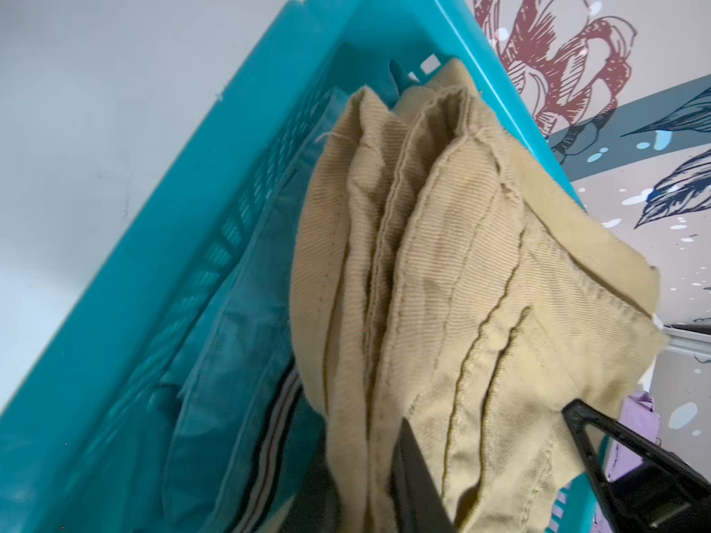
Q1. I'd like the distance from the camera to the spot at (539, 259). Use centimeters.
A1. 16.3cm or so.

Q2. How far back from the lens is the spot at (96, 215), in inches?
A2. 6.1in, roughly.

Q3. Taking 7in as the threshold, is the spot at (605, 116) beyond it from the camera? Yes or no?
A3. Yes

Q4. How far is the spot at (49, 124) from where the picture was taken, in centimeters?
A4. The spot at (49, 124) sits about 14.5cm away.

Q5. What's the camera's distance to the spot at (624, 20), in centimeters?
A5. The depth is 21.0cm.

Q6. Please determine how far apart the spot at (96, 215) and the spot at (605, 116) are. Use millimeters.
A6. roughly 415mm

